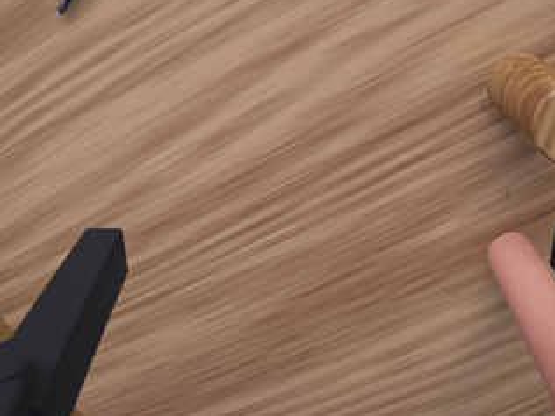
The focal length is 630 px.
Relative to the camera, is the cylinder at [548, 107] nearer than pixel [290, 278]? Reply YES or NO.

YES

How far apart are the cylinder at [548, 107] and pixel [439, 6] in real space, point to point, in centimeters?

about 5.3 centimeters

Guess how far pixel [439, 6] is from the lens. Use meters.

about 0.176 meters

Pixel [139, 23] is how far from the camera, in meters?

about 0.183 meters

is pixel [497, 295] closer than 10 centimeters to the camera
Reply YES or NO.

NO

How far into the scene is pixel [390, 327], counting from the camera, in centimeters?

about 22.1 centimeters

